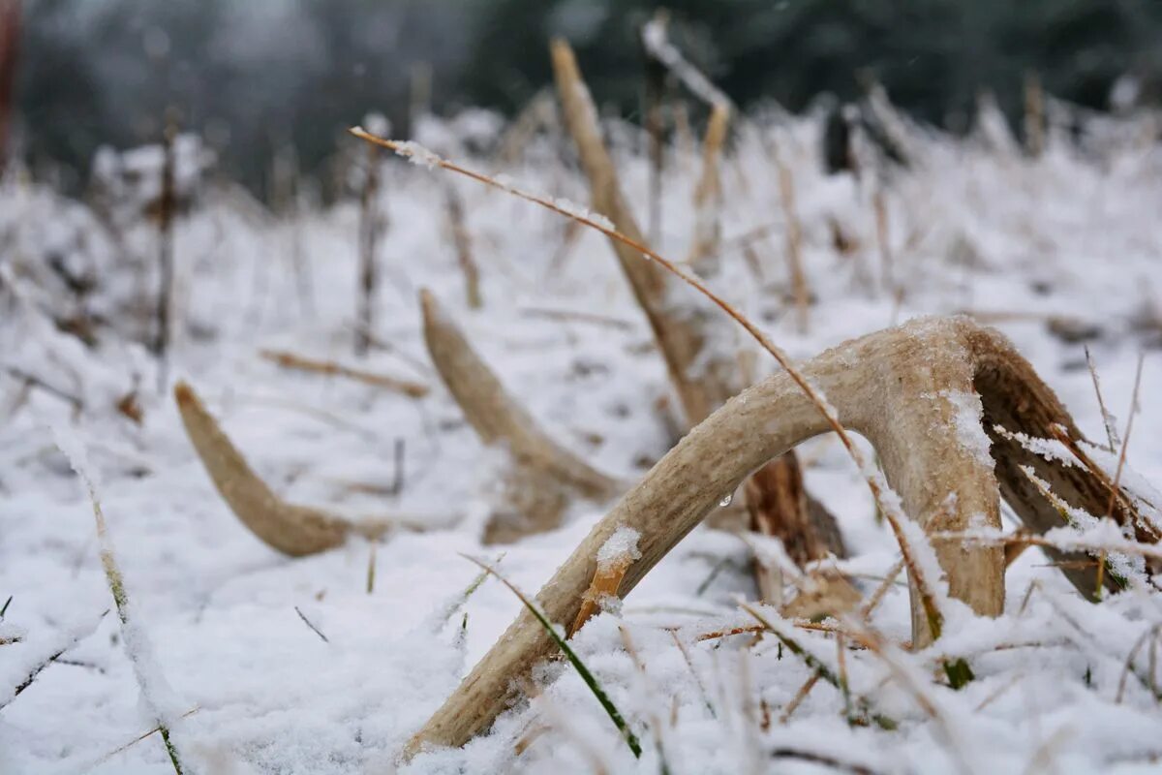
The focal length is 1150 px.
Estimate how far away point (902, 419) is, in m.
0.385
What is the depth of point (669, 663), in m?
0.398
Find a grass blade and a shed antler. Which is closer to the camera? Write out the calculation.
Grass blade: at (571, 662), depth ≈ 34.9 cm
Shed antler: at (774, 418), depth ≈ 39.6 cm
Comparison: 34.9 < 39.6
Answer: grass blade
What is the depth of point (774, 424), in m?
0.395
